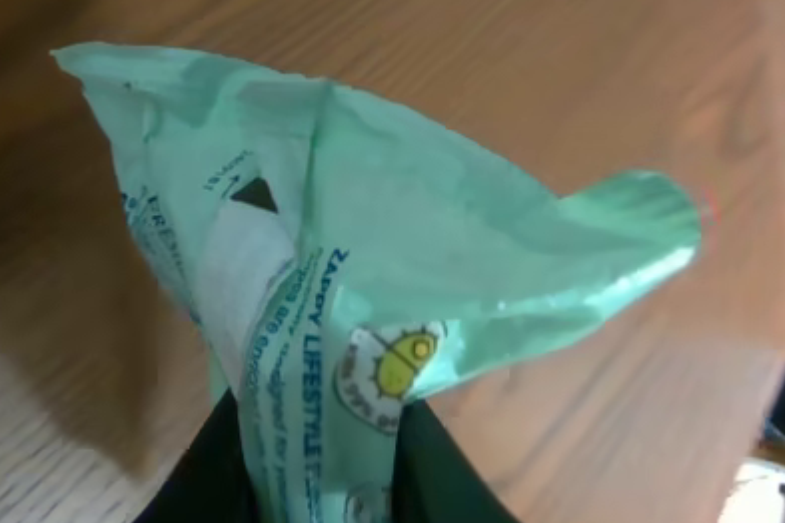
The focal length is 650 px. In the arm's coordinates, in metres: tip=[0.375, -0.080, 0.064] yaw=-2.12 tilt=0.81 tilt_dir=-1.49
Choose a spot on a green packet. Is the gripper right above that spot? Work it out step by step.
Green packet: at (358, 302)
Where the gripper would land: (108, 349)
Gap right in the picture ≈ -0.009 m (measured parallel to the ground, though from here the point appears right of the landing spot)
Gap up in the picture ≈ 0.023 m
Picture right, in the arm's axes = (cos(yaw), sin(yaw)) = (cos(-2.12), sin(-2.12)) = (-0.522, -0.853)
Picture up, in the arm's axes = (-sin(yaw), cos(yaw)) = (0.853, -0.522)
Move = gap right × picture right + gap up × picture up = -0.009 × (-0.522, -0.853) + 0.023 × (0.853, -0.522) = (0.024, -0.004) m
New position = tip + move = (0.375, -0.080) + (0.024, -0.004) = (0.399, -0.084) m
Distance to move = √(0.024² + (-0.004)²) = 0.024 m
Lined up (within 0.02 m)? 0.024 ≥ 0.02, so no
